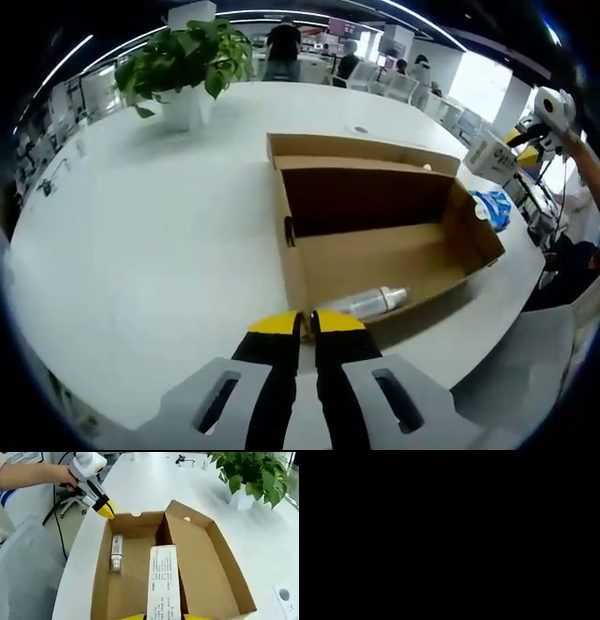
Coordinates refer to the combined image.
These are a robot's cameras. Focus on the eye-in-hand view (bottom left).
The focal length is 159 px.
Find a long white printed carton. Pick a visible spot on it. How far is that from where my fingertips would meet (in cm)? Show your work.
Where the fingertips would meet: at (177, 611), depth ≈ 12.8 cm
Long white printed carton: at (163, 605), depth ≈ 11.9 cm
Ahead = object depth - fingertip depth = 11.9 - 12.8 = -0.9 cm
Right of the fingertips ≈ -1.1 cm
Down from the fingertips ≈ -0.8 cm
Total distance = sqrt(ahead^2 + right^2 + down^2) = sqrt((-0.9)^2 + (-1.1)^2 + (-0.8)^2) = 1.6 cm
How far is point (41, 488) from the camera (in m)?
1.49
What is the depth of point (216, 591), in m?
0.30
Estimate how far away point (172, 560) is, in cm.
14.6
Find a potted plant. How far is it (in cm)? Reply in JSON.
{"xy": [250, 467], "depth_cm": 46.8}
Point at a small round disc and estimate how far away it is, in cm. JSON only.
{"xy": [284, 595], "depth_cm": 33.0}
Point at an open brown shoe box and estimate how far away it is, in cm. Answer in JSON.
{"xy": [126, 586], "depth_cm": 34.7}
